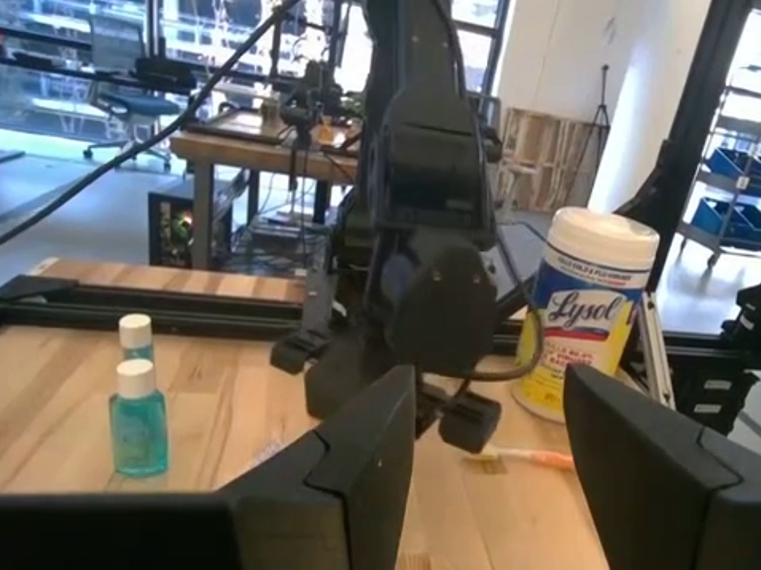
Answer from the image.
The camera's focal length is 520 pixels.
1. If this image were rotated 180 degrees, which side of the white-lidded wipes canister would the gripper be on, right or left?
A) right B) left
A)
2. If the gripper moved sideways into the white-lidded wipes canister, which side of the gripper, left or right, would lead into the contact, as the camera sees it?
A) right B) left
A)
